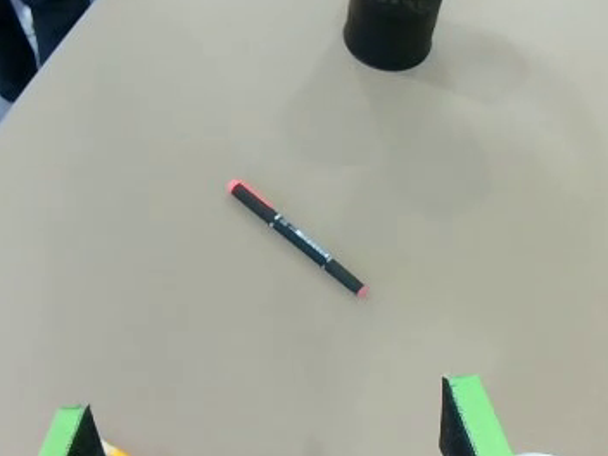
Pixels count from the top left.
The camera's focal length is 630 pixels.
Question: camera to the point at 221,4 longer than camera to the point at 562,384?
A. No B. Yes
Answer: B

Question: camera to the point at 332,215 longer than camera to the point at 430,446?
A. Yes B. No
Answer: A

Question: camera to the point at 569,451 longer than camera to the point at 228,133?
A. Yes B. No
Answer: B

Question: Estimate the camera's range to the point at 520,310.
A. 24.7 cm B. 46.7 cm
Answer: B

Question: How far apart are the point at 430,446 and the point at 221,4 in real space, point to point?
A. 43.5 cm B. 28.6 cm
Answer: A

